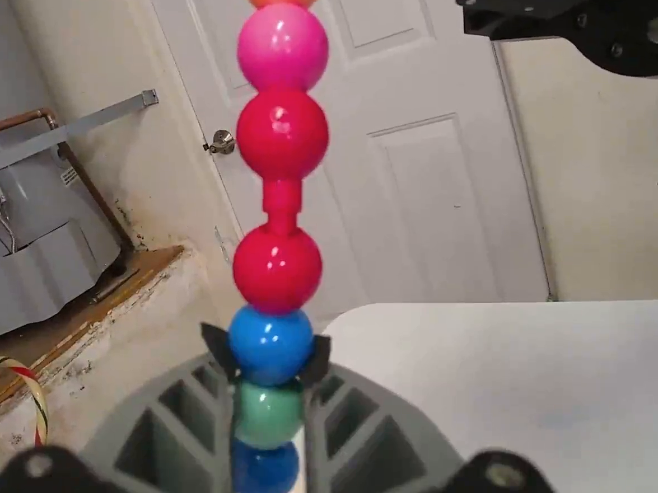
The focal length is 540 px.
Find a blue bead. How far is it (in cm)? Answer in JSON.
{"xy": [270, 348], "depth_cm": 12.0}
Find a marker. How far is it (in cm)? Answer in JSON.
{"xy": [283, 128], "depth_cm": 11.4}
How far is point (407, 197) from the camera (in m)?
1.345
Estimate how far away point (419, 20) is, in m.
1.160
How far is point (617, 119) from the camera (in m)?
1.053
